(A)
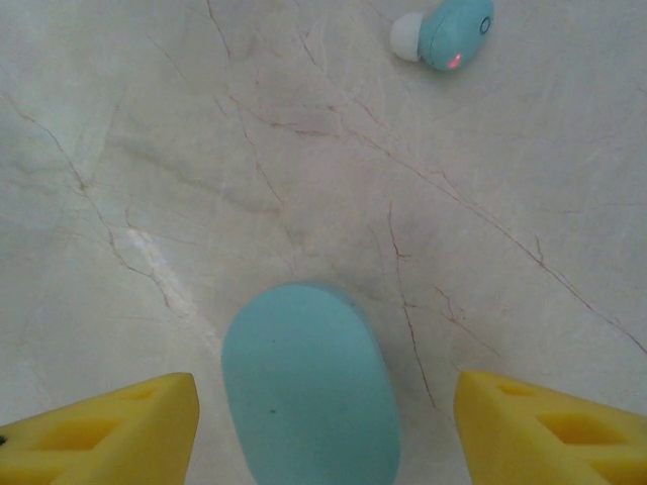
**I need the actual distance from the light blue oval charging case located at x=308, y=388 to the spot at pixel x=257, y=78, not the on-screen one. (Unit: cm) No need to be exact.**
Roughly 9cm.

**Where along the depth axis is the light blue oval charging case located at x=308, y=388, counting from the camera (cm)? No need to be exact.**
Roughly 9cm.

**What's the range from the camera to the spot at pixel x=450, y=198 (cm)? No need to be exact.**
Roughly 12cm.

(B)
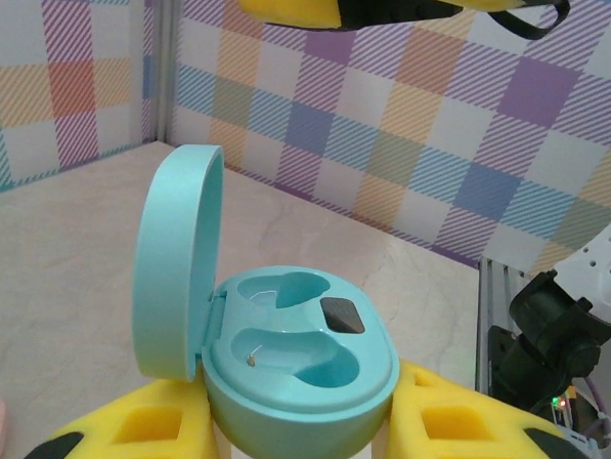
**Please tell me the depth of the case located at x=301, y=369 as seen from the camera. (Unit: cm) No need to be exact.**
Roughly 8cm.

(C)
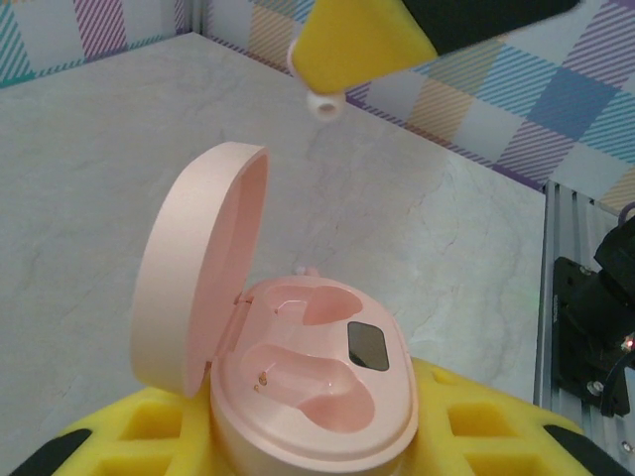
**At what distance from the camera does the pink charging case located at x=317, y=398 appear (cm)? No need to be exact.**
Roughly 7cm.

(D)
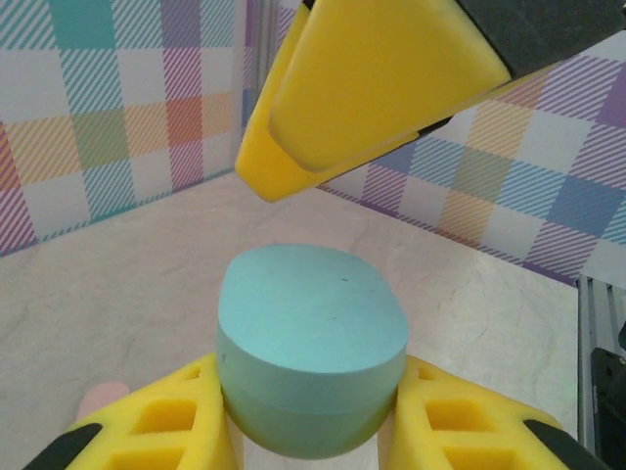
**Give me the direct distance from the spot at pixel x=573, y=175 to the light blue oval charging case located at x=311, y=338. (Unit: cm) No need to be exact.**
Roughly 73cm.

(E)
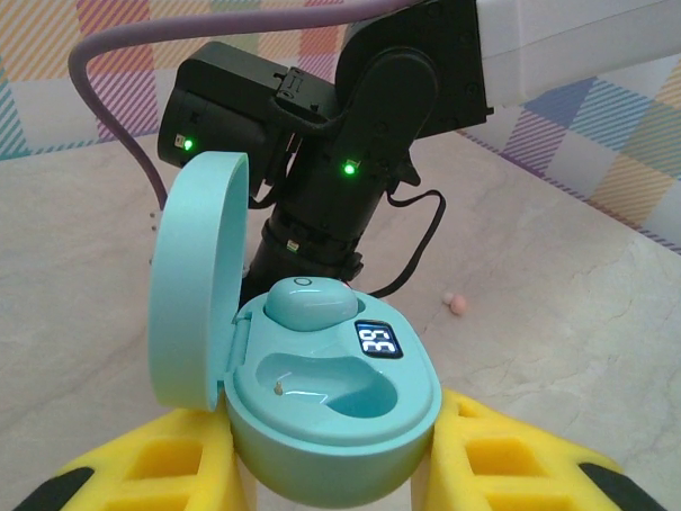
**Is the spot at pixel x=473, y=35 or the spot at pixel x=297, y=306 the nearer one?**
The spot at pixel x=297, y=306.

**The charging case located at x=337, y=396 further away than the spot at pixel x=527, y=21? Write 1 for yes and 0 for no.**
0

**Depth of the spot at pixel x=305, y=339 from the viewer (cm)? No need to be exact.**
Roughly 9cm.

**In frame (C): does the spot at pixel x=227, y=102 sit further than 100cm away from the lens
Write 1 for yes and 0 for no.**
0

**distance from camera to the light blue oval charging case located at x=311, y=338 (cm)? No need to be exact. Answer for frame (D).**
Roughly 7cm.

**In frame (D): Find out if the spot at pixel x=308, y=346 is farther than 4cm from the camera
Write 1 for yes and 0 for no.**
1

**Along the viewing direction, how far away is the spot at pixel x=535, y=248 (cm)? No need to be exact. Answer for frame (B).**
Roughly 73cm.

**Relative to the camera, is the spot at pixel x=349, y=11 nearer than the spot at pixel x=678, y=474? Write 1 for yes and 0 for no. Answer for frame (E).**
1

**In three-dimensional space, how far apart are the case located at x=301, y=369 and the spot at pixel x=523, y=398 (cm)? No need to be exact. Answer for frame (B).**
Roughly 48cm.

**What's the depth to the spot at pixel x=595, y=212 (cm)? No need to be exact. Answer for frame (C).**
Roughly 62cm.

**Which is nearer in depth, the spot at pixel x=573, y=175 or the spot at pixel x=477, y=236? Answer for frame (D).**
The spot at pixel x=573, y=175.

